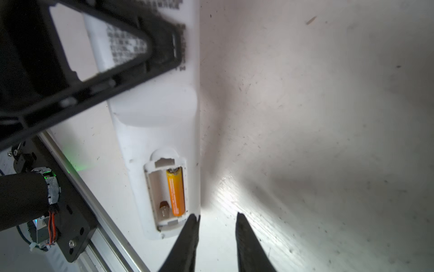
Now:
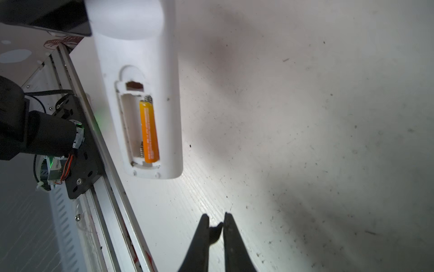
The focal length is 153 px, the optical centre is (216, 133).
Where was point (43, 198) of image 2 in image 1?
[43, 261]
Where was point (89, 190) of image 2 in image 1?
[88, 246]
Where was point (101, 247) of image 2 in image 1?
out of view
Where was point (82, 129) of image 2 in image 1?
[54, 177]
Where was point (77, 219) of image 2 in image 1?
out of view
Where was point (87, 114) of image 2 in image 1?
[54, 154]
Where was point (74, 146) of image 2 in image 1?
[51, 201]
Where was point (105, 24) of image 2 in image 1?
moved
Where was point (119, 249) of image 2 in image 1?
out of view
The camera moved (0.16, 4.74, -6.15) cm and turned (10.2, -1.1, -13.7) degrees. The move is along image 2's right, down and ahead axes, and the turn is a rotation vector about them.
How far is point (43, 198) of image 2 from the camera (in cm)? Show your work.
In image 1: (43, 261)
Lens distortion: small, but non-square pixels can throw off triangulation
Depth ≈ 27.8 cm
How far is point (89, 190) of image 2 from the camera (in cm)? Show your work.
In image 1: (88, 246)
Lens distortion: small, but non-square pixels can throw off triangulation
Depth ≈ 25.1 cm
